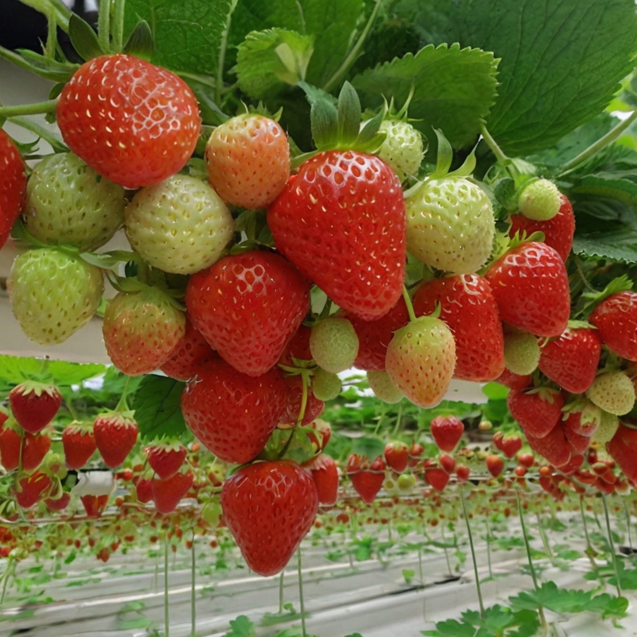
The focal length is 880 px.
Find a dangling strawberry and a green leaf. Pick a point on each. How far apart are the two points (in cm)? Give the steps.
Dangling strawberry: at (269, 511), depth ≈ 31.4 cm
Green leaf: at (437, 88), depth ≈ 34.0 cm
Offset across the image ≈ 17.1 cm
Depth offset = 34.0 − 31.4 = 2.6 cm
Distance = √(offset across the image² + depth offset²) = √(17.1² + 2.6²) = 17.3 cm
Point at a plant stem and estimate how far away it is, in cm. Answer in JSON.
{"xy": [473, 555], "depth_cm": 110.8}
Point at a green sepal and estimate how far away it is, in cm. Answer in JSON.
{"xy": [84, 38], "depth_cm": 25.8}
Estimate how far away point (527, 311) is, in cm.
32.8
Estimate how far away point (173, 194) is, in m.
0.256
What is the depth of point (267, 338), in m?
0.273
